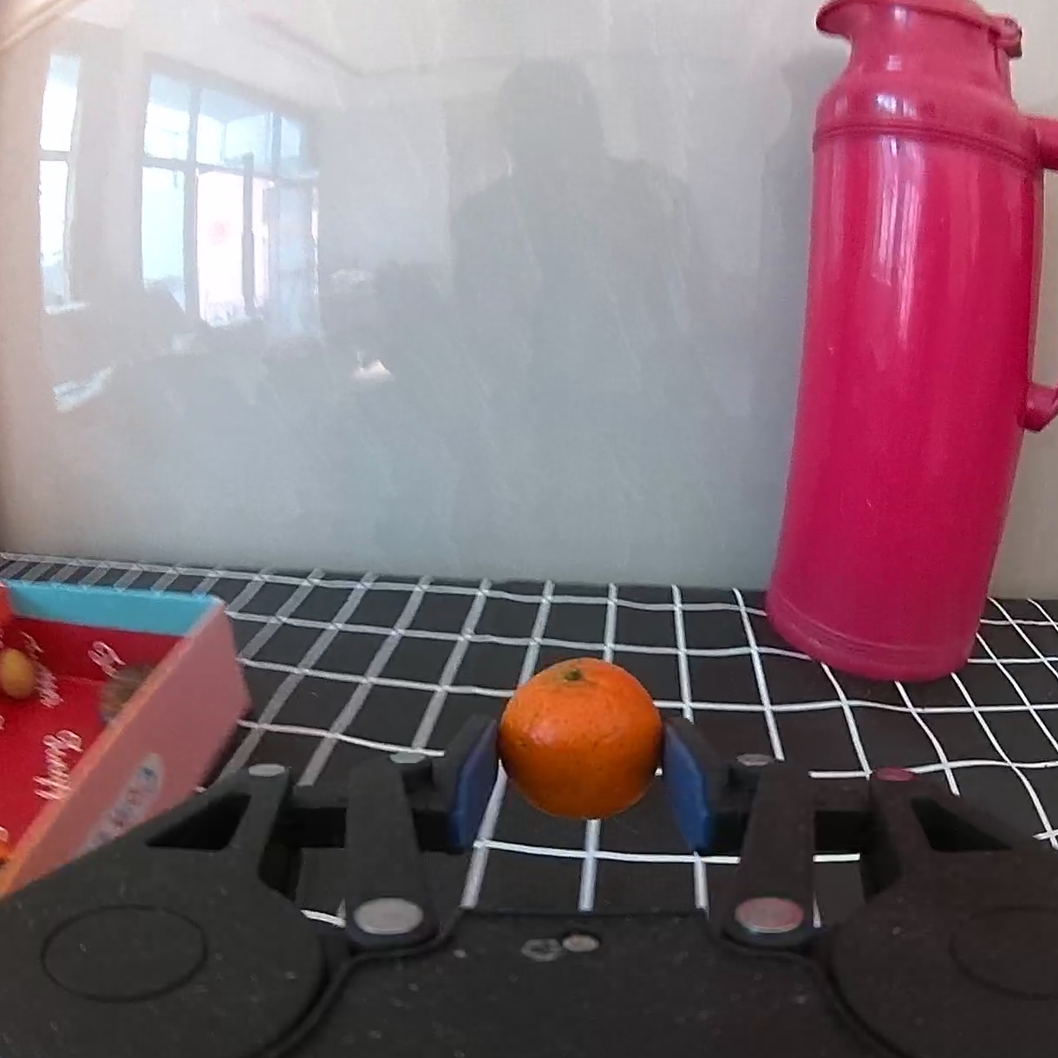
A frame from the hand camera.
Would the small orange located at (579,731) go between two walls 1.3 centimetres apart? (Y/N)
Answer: N
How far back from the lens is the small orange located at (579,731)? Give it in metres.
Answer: ~0.115 metres
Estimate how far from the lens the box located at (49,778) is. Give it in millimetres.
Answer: ~207 millimetres
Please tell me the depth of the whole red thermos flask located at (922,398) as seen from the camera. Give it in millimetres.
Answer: ~264 millimetres
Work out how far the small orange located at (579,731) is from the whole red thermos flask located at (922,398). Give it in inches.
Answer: ~9.7 inches
